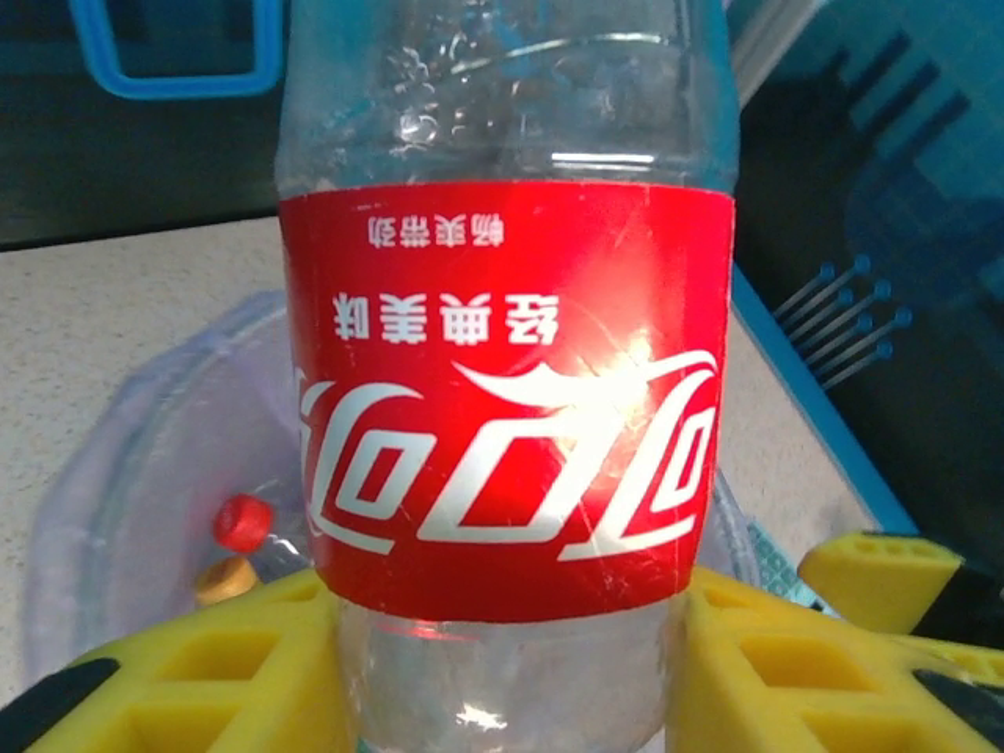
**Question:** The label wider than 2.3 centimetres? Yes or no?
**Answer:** Yes

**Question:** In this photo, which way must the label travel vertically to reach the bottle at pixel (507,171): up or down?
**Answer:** Up

